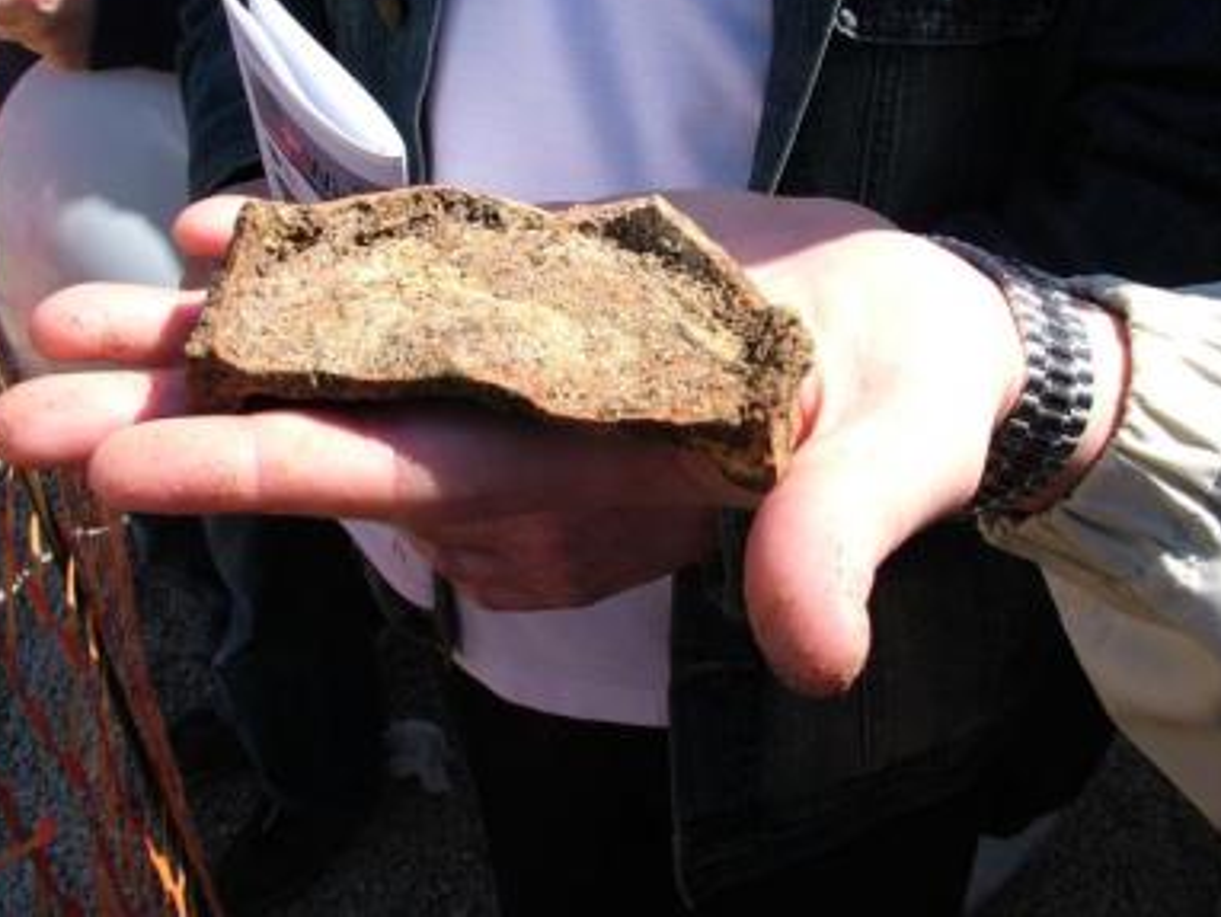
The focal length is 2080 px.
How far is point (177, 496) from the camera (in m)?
0.44
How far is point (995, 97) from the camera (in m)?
0.51
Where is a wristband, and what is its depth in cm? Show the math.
Pixel: (1043, 388)
Edges: (1030, 266), (1034, 496)
Apparent size = sqrt((1034 - 1030)**2 + (496 - 266)**2) = 230 px
Physical size ~ 4.8 cm
Depth = focal length * physical size / apparent size = 2080 * 4.8 / 230 = 43.4 cm
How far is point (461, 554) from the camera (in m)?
0.49
